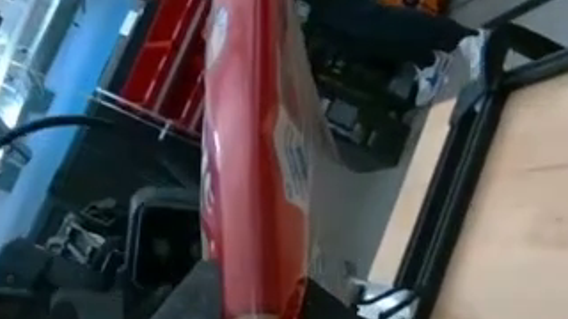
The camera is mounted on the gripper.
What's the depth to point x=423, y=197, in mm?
It's about 841 millimetres away.
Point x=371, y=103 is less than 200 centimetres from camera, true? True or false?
False
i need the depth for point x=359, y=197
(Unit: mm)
The camera is 3340 millimetres from point x=359, y=197.
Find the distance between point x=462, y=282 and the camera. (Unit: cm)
Depth: 69.4 centimetres.
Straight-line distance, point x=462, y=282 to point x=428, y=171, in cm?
Close to 20.9 centimetres.
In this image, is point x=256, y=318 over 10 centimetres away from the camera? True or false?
False
